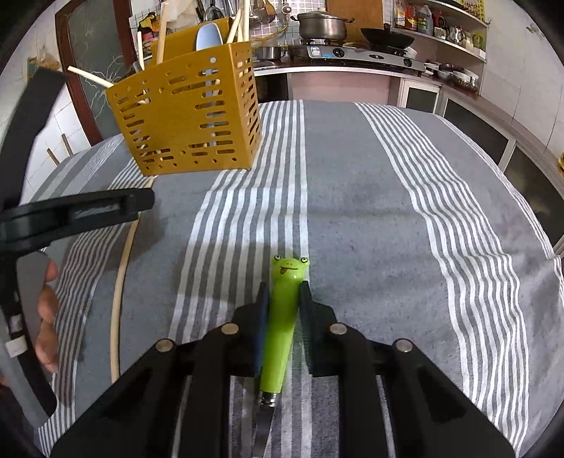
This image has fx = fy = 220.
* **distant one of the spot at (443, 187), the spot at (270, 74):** The spot at (270, 74).
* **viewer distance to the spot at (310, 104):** 31.2 centimeters.
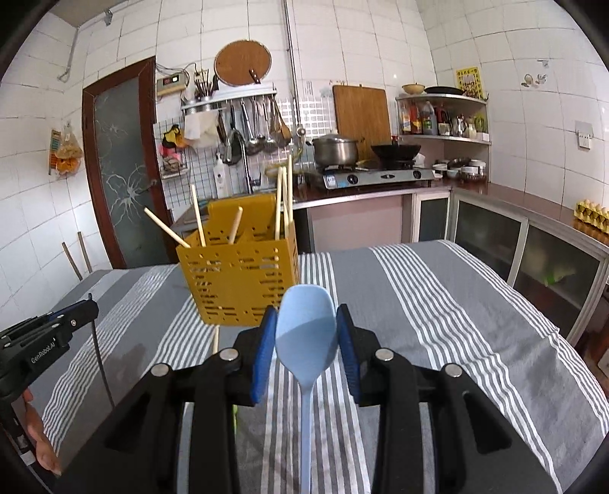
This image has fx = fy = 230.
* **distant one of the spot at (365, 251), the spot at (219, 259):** The spot at (365, 251).
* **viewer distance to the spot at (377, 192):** 106.5 centimeters.
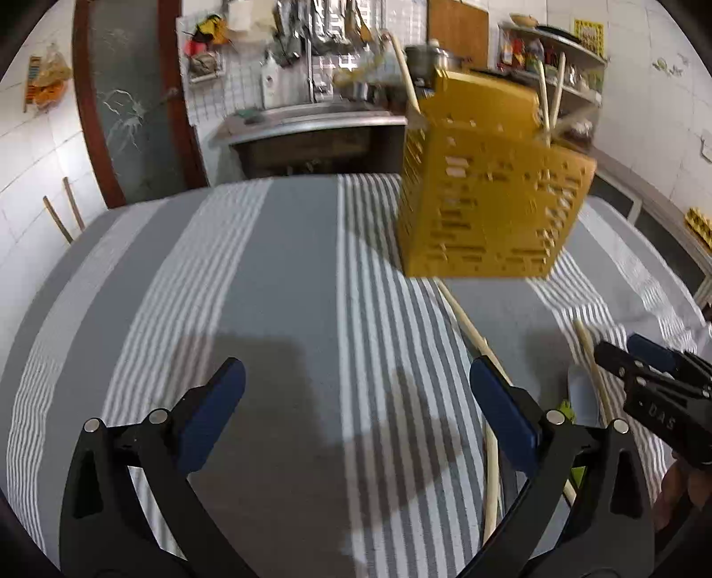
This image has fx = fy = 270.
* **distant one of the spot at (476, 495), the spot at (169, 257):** The spot at (169, 257).
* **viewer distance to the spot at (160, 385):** 14.4 centimeters.
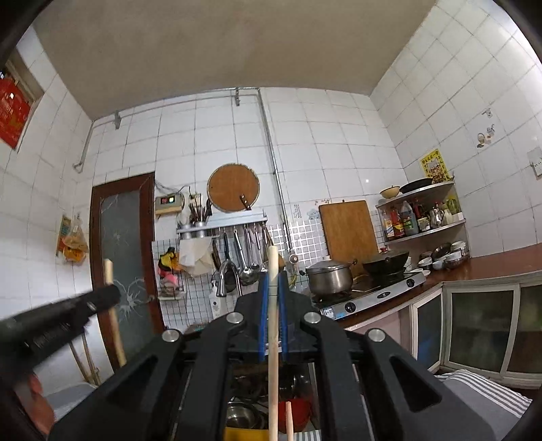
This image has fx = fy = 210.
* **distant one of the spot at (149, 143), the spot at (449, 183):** The spot at (149, 143).
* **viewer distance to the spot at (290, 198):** 149.9 centimeters.
